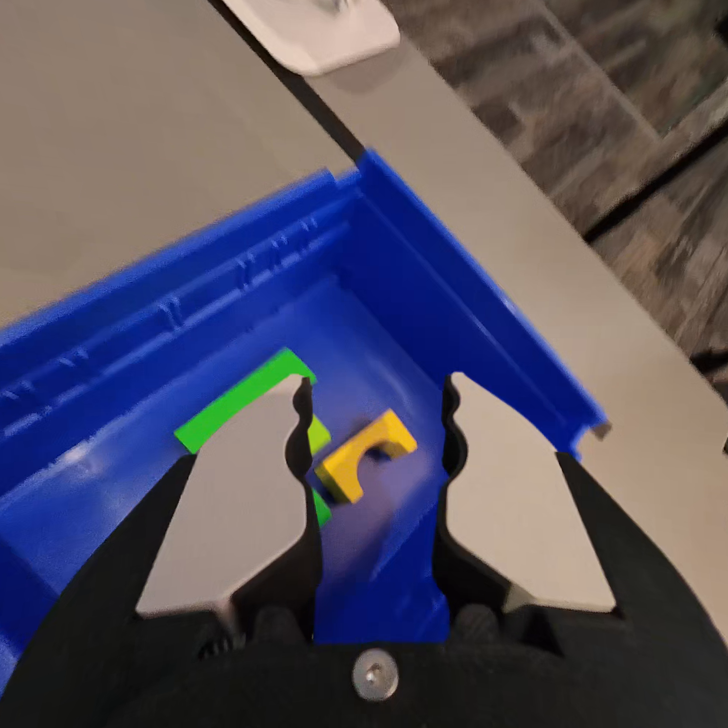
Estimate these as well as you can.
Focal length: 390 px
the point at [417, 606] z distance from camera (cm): 19.7
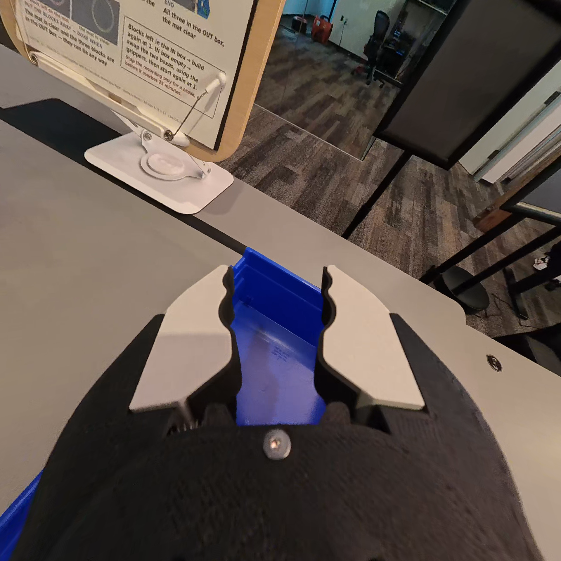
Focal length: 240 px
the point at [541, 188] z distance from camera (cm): 45.7
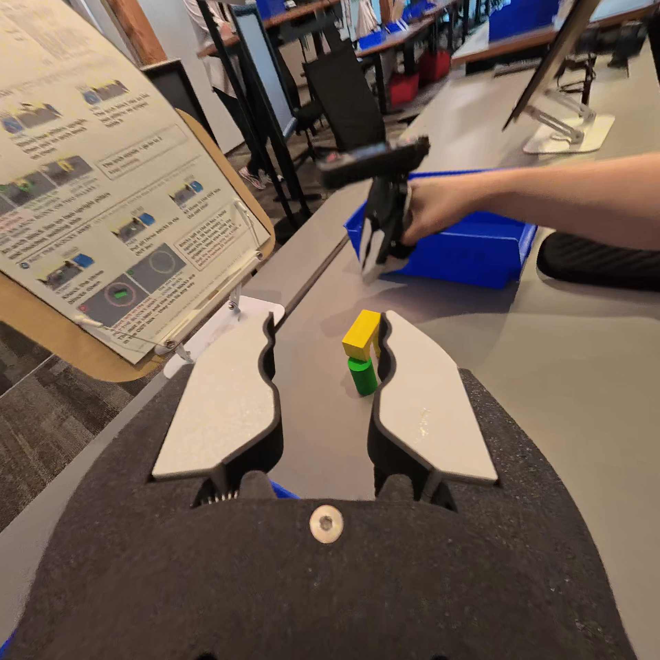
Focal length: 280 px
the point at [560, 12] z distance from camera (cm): 140.4
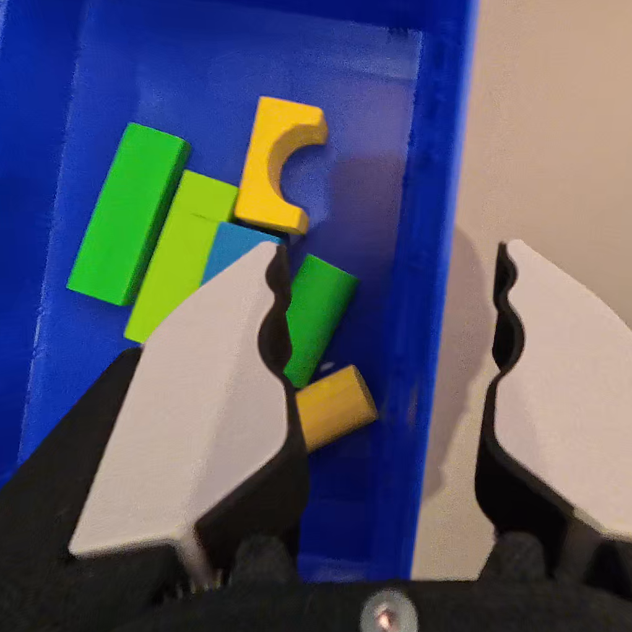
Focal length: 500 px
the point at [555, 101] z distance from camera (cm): 25.2
